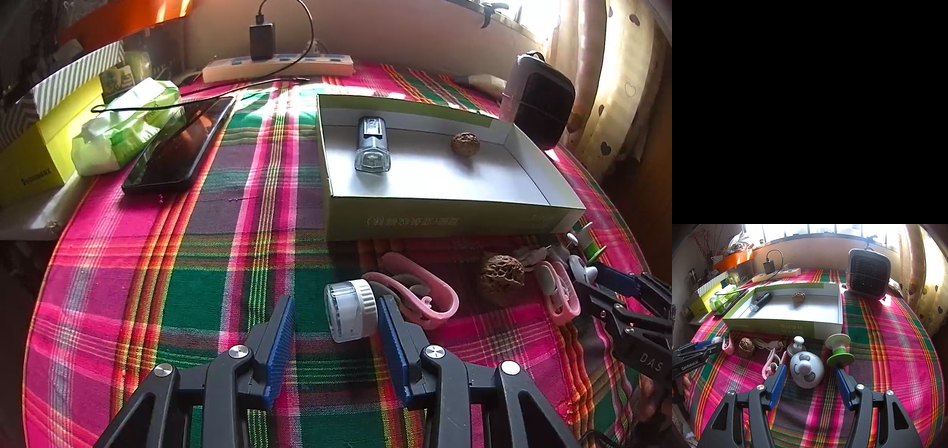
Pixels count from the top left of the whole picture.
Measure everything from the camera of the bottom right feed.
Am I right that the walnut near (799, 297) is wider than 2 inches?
no
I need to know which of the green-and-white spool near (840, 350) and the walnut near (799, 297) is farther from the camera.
the walnut
